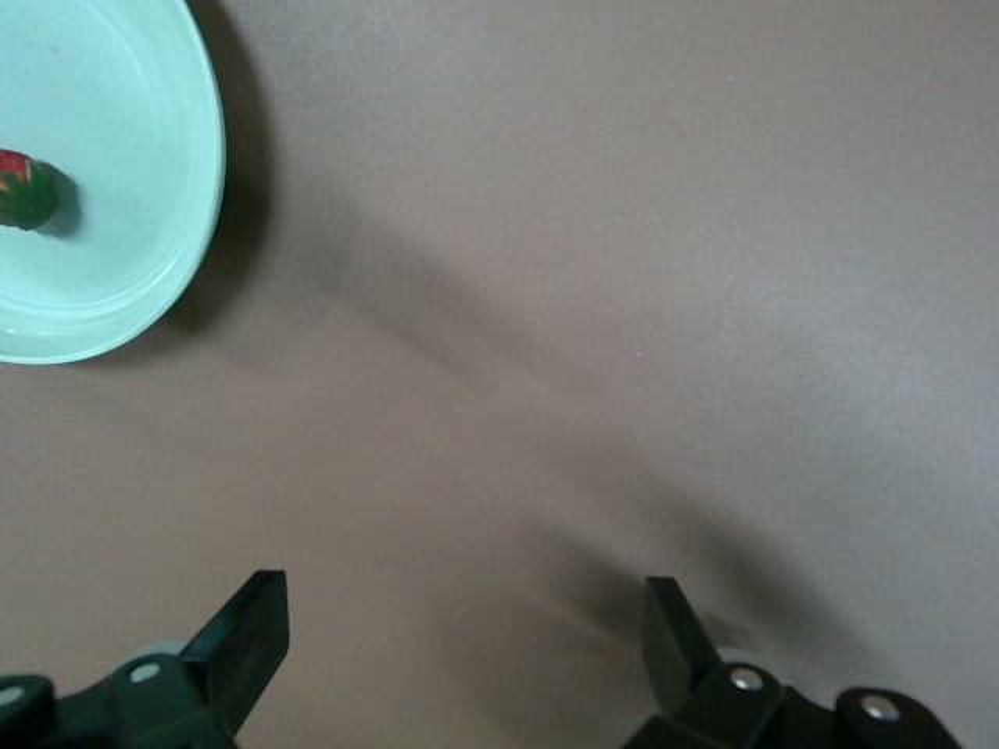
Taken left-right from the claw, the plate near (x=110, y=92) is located 15.5 cm to the left.
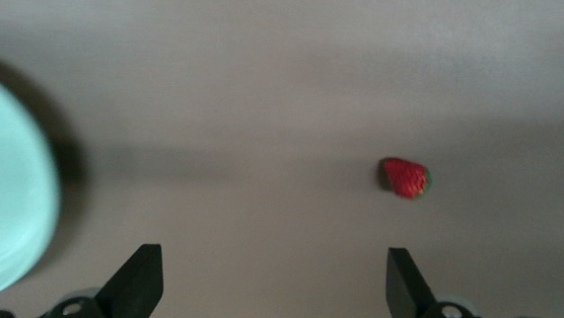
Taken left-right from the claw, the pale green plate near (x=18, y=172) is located 20.6 cm to the left.
